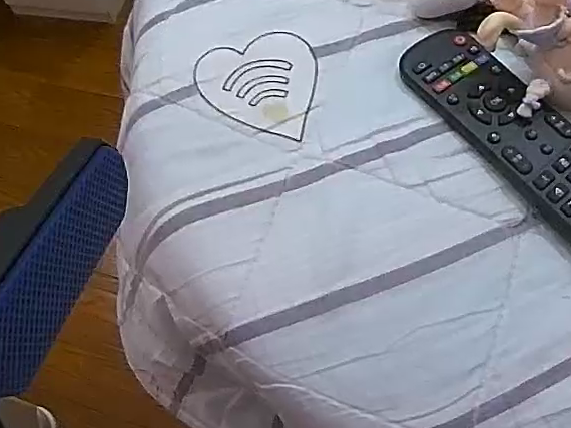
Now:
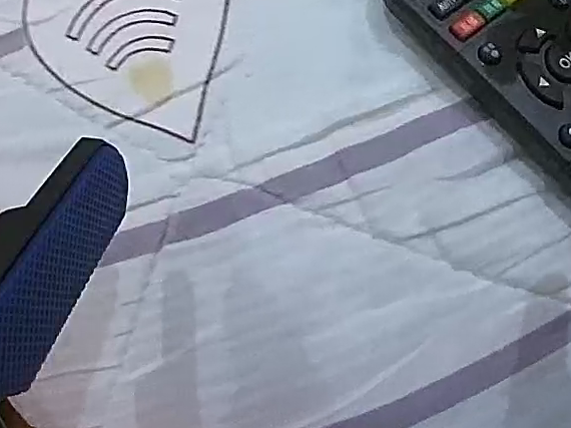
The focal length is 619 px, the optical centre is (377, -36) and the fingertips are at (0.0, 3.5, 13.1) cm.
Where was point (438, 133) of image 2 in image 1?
[429, 136]
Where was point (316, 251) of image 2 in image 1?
[364, 193]
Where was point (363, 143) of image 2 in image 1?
[390, 140]
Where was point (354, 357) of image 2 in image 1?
[379, 246]
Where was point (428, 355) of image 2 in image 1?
[418, 245]
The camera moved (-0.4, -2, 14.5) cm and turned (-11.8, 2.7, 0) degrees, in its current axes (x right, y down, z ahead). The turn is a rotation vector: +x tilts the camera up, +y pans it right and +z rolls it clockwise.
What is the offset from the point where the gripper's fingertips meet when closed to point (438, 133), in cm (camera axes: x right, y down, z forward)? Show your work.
In image 1: (429, 136)
Lens distortion: small
With the camera's turn undone = (429, 136) rotated by (11.8, -2.7, 0) degrees = (398, 4)
Parallax in y = 4 − 133 = -129 px
Pixels from centre = 4 − (-36) = 40 px
Depth = (focal length × move down − pixels from centre × move ahead) / parallax = (619 × (-2) − 40 × 14.5) / (-129) = (-1238 − 580) / (-129) = -1818 / (-129) = 14.1 cm
Right of the camera ≈ 1.4 cm
Down from the camera ≈ 4.0 cm
From the fingertips = (right, down, depth) − fingertips = (1.4, 4.0, 14.1) − (0.0, 3.5, 13.1) = (1.4, 0.5, 1.0) cm
Between the fingers? maybe
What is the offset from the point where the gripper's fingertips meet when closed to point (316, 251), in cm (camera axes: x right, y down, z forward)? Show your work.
In image 1: (364, 193)
Lens distortion: large, but it has little effect on this depth
With the camera's turn undone = (364, 193) rotated by (11.8, -2.7, 0) degrees = (336, 57)
Parallax in y = 57 − 251 = -194 px
Pixels from centre = 57 − (-36) = 93 px
Depth = (focal length × move down − pixels from centre × move ahead) / parallax = (619 × (-2) − 93 × 14.5) / (-194) = (-1238 − 1348.5) / (-194) = -2586.5 / (-194) = 13.3 cm
Right of the camera ≈ -1.4 cm
Down from the camera ≈ 6.7 cm
From the fingertips = (right, down, depth) − fingertips = (-1.4, 6.7, 13.3) − (0.0, 3.5, 13.1) = (-1.4, 3.2, 0.2) cm
Between the fingers? no
